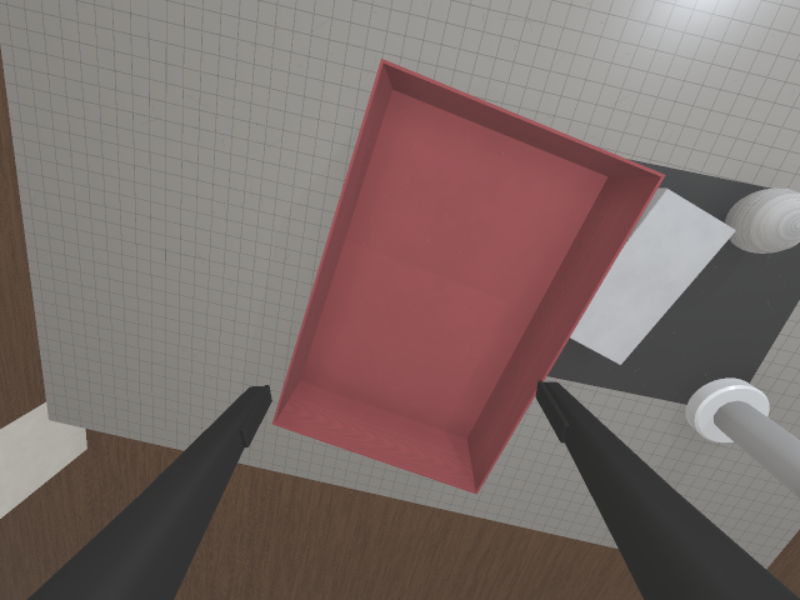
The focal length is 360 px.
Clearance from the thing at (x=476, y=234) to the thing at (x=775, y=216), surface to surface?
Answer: About 13 cm.
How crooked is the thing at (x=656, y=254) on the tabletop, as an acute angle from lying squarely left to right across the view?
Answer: About 62 deg.
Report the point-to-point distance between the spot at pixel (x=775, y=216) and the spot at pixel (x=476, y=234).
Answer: About 29 cm.
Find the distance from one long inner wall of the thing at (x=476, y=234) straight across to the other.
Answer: About 26 cm.
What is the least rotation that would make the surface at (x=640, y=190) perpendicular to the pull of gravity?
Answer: About 90 deg.
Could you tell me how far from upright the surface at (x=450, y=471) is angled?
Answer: About 0 deg.
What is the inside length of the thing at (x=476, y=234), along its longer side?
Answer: About 39 cm.
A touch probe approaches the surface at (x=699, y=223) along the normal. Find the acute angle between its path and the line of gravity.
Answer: About 0 deg.
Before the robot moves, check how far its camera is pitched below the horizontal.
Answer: About 71 deg.
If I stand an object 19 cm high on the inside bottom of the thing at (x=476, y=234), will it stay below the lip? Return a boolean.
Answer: False
